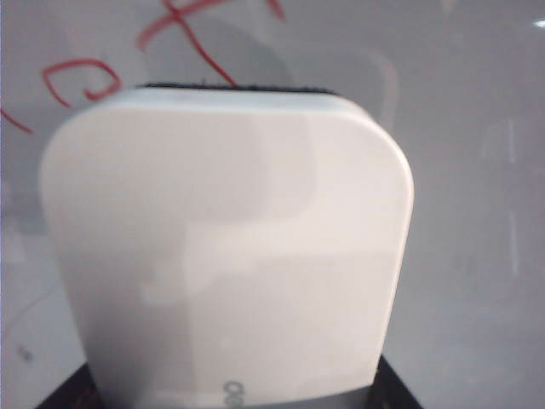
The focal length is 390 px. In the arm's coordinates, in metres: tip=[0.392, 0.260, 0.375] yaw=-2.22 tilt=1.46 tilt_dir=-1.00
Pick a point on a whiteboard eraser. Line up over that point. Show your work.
Whiteboard eraser: pixel (227, 225)
Spot straight below the gripper: (241, 354)
Error right in the image ≈ -0.037 m
Error up in the image ≈ 0.012 m
Image right, in the arm's axes = (cos(yaw), sin(yaw)) = (cos(-2.22), sin(-2.22)) = (-0.605, -0.797)
Image up, in the arm's axes = (-sin(yaw), cos(yaw)) = (0.797, -0.605)
Move = error right × image right + error up × image up = -0.037 × (-0.605, -0.797) + 0.012 × (0.797, -0.605) = (0.032, 0.022) m
Target = tip + move = (0.392, 0.260) + (0.032, 0.022) = (0.424, 0.282) m
Length of the move = √(0.032² + 0.022²) = 0.039 m
Lined up before the move (within 0.02 m)? 0.039 ≥ 0.02, so no
